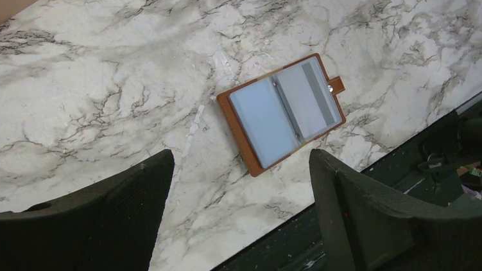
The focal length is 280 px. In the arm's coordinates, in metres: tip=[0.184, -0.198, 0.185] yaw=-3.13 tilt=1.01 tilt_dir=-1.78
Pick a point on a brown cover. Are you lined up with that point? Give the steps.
Brown cover: pixel (251, 160)
Where the gripper would land if lowered vertically: (194, 150)
Gap right in the image ≈ 0.063 m
Gap up in the image ≈ -0.012 m
Image right, in the arm's axes = (cos(yaw), sin(yaw)) = (cos(-3.13), sin(-3.13)) = (-1.000, -0.012)
Image up, in the arm's axes = (-sin(yaw), cos(yaw)) = (0.012, -1.000)
Move = gap right · image right + gap up · image up = 0.063 · (-1.000, -0.012) + (-0.012) · (0.012, -1.000) = (-0.063, 0.011) m
Target = tip + move = (0.184, -0.198) + (-0.063, 0.011) = (0.121, -0.187) m
Length of the move = √((-0.063)² + 0.011²) = 0.064 m
Lined up (within 0.02 m)? 0.064 ≥ 0.02, so no
